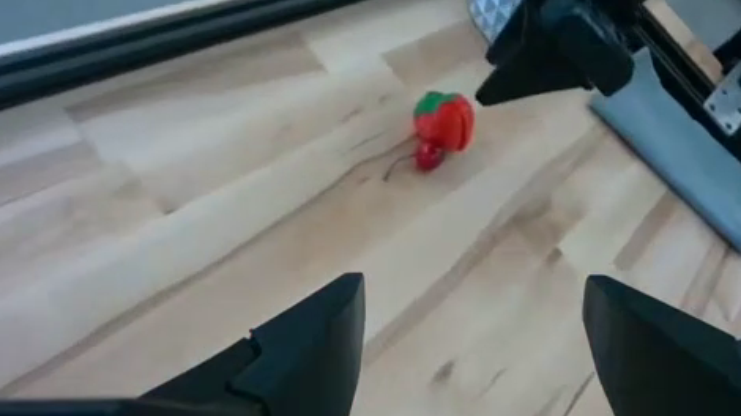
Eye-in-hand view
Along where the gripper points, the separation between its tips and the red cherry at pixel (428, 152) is 11in.
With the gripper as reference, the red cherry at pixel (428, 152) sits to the left.
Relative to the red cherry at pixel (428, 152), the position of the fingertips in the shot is lower.
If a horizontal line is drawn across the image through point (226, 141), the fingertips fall below it.
